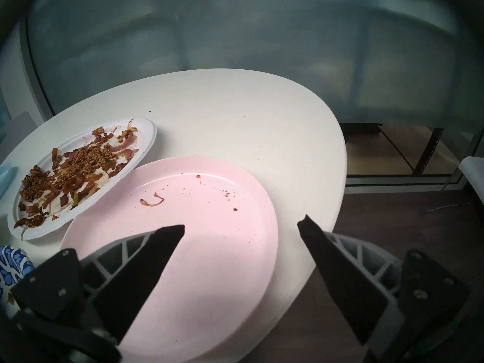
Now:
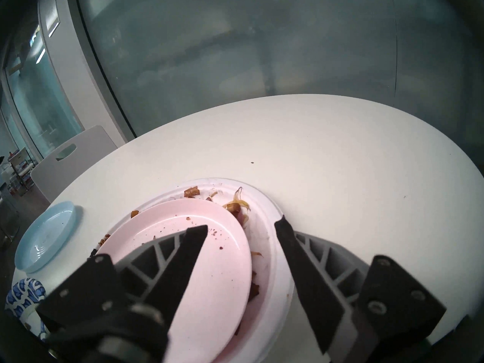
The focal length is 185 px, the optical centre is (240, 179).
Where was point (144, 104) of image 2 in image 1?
[66, 86]
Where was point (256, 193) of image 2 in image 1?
[141, 120]
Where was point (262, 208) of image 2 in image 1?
[144, 126]
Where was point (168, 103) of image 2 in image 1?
[89, 83]
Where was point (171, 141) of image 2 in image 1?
[88, 109]
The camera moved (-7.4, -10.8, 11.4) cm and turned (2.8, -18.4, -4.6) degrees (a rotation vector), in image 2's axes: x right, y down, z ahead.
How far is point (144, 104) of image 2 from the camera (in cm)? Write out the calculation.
Same point in image 1: (66, 86)
Lens distortion: too large to triangulate
Depth by eye ≈ 98.8 cm
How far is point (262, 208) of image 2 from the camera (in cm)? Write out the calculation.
Same point in image 1: (144, 126)
Lens distortion: small
Without the rotation = (144, 126) rotated by (-2.8, 18.4, 4.6) degrees = (215, 136)
Parallax in y = 136 - 208 = -72 px
Pixels from centre = 136 - 179 = -43 px
Depth = (focal length × move down - pixels from centre × move ahead) / parallax = (185 × (-10.8) - (-43) × 11.4) / (-72) = (-1998 - (-490.2)) / (-72) = -1507.8 / (-72) = 20.9 cm
